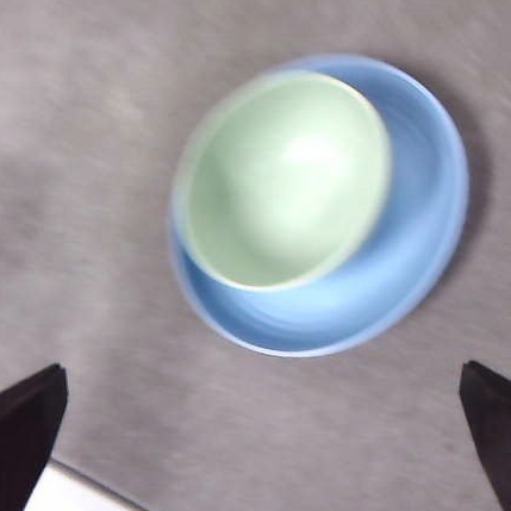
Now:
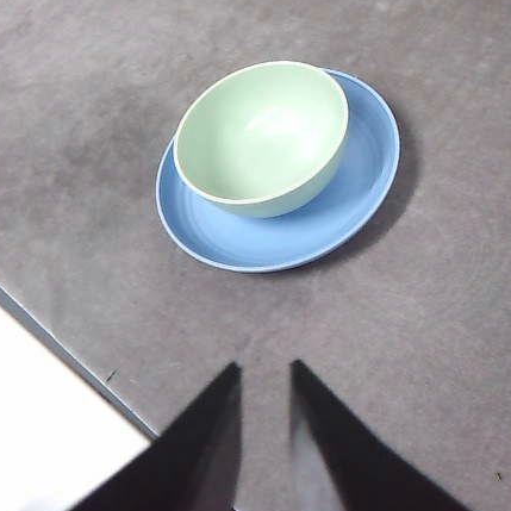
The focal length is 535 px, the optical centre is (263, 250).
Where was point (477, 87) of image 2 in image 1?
[328, 39]
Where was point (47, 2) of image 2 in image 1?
out of view
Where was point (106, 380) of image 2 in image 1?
[84, 469]
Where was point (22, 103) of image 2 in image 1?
out of view
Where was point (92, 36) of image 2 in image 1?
out of view
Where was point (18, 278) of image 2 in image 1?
out of view
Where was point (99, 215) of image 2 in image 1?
[24, 303]
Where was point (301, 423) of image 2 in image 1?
on the gripper
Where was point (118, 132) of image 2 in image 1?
[13, 210]
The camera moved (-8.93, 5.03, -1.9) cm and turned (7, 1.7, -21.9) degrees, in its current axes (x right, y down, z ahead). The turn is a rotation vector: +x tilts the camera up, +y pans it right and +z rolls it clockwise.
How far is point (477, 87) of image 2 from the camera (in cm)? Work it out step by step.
In image 1: (328, 39)
Lens distortion: small
Without the rotation = (328, 39) rotated by (-7, -1.7, 21.9) degrees = (369, 145)
Disparity in x = 369 - 477 = -108 px
Pixels from centre = 369 - 263 = 106 px
Depth = (focal length * move right - pixels from centre * move ahead) / disparity = (535 * (-8.93) - 106 * (-1.9)) / (-108) = (-4777.55 - (-201.4)) / (-108) = -4576.15 / (-108) = 42.4 cm
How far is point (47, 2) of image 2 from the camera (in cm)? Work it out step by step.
In image 1: out of view, so can't triangulate
Depth by eye ~ 68.0 cm
